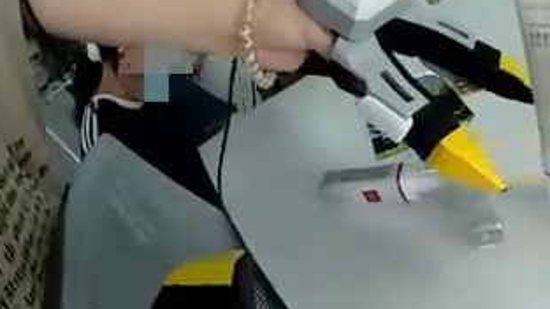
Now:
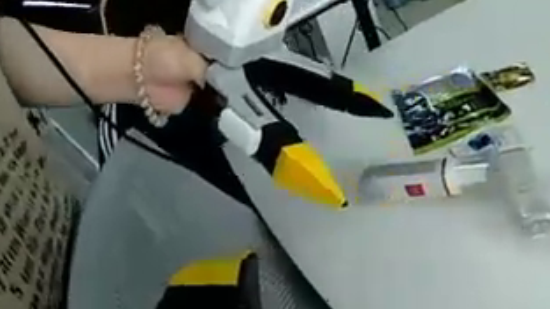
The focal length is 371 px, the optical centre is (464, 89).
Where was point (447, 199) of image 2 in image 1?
[403, 206]
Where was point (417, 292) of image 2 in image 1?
[369, 297]
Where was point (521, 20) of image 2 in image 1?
[494, 20]
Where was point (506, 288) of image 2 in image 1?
[455, 297]
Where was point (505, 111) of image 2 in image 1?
[467, 115]
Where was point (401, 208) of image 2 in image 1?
[360, 214]
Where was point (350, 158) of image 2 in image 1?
[312, 162]
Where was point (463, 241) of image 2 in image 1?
[416, 248]
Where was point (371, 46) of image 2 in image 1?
hidden
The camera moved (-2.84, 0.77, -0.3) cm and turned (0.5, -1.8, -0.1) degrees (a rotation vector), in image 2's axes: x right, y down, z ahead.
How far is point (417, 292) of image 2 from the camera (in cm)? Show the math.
In image 1: (369, 297)
Lens distortion: too large to triangulate
Depth by eye ≈ 23.7 cm
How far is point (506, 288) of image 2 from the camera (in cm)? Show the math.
In image 1: (455, 297)
Lens distortion: too large to triangulate
Depth by eye ≈ 22.6 cm
